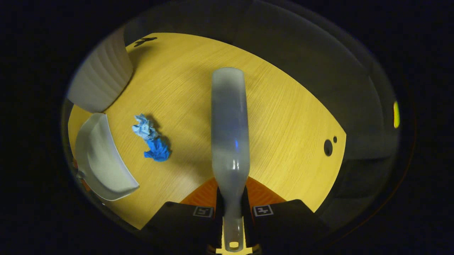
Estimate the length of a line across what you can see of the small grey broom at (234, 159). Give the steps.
True size ≈ 3.4 cm
Edges: (212, 160), (250, 159)
Apparent size = √((250 - 212)² + (160 - 159)²) = 38 px
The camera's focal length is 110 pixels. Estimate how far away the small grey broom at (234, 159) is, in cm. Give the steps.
Depth = focal length · true size / apparent size = 110 · 3.4 / 38 = 9.8 cm
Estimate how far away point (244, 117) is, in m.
0.102
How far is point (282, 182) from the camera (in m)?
0.197
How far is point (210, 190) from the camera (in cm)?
9.8
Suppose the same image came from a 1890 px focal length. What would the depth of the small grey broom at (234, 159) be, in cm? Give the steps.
Depth = focal length · true size / apparent size = 1890 · 3.4 / 38 = 169.1 cm
